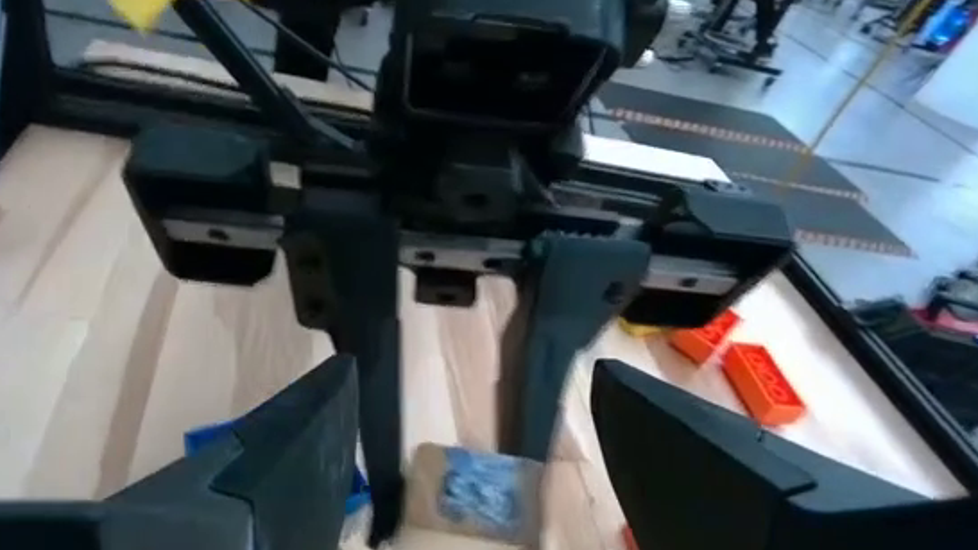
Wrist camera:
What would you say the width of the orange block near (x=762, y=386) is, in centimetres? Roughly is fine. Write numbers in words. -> four centimetres
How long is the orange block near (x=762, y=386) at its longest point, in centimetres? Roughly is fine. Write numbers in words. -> seven centimetres
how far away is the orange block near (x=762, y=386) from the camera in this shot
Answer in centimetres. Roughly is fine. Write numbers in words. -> forty-four centimetres
